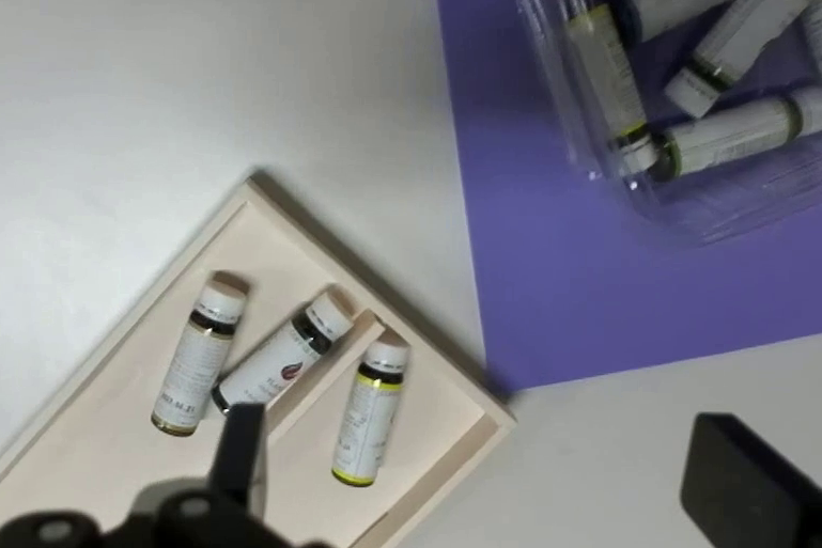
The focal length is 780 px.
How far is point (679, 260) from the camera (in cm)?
39.6
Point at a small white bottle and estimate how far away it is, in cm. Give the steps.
Position in the image: (208, 331)
Edge pixels: (170, 434), (227, 283)
Span in pixels = sqrt((227 - 170)^2 + (434 - 283)^2) = 161 px
Physical span ≈ 8.1 cm
Distance = focal length * physical span / span in pixels = 780 * 8.1 / 161 = 39.2 cm
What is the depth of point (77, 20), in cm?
34.6
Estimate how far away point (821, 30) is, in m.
0.347
